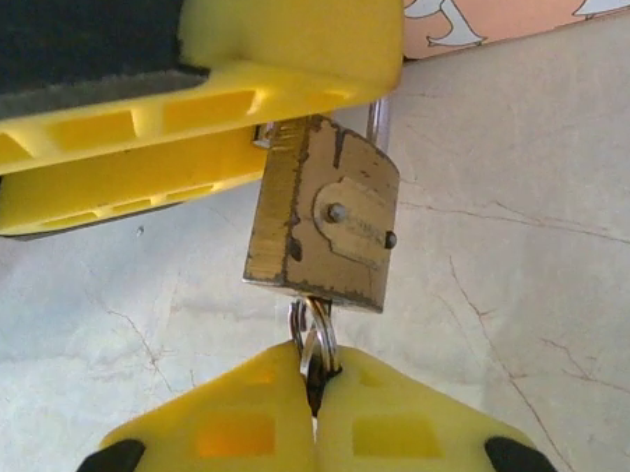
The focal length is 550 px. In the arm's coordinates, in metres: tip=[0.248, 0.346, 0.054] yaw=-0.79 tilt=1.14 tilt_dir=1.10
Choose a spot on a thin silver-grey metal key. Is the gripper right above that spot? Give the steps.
Thin silver-grey metal key: pixel (312, 337)
Where the gripper would land: (419, 416)
Gap right in the picture: about 0.005 m (measured in the arm's xy plane; from this camera angle, the point appears left of the landing spot)
Gap up in the picture: about 0.004 m
Picture right, in the arm's axes = (cos(yaw), sin(yaw)) = (cos(-0.79), sin(-0.79)) = (0.704, -0.710)
Picture up, in the arm's axes = (-sin(yaw), cos(yaw)) = (0.710, 0.704)
Move = gap right * picture right + gap up * picture up = 0.005 * (0.704, -0.710) + 0.004 * (0.710, 0.704) = (0.006, -0.001) m
Target = tip + move = (0.248, 0.346) + (0.006, -0.001) = (0.254, 0.345) m
Length of the move = sqrt(0.006^2 + (-0.001)^2) = 0.006 m
Lined up (within 0.02 m)? 0.006 < 0.02, so yes
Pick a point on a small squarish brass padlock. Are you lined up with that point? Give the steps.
Small squarish brass padlock: pixel (324, 215)
Where the gripper would land: (419, 416)
Gap right in the picture: about 0.015 m (measured in the arm's xy plane; from this camera angle, the point appears left of the landing spot)
Gap up in the picture: about 0.017 m
Picture right, in the arm's axes = (cos(yaw), sin(yaw)) = (cos(-0.79), sin(-0.79)) = (0.704, -0.710)
Picture up, in the arm's axes = (-sin(yaw), cos(yaw)) = (0.710, 0.704)
Move = gap right * picture right + gap up * picture up = 0.015 * (0.704, -0.710) + 0.017 * (0.710, 0.704) = (0.023, 0.001) m
Target = tip + move = (0.248, 0.346) + (0.023, 0.001) = (0.271, 0.347) m
Length of the move = sqrt(0.023^2 + 0.001^2) = 0.023 m
Lined up (within 0.02 m)? 0.023 >= 0.02, so no
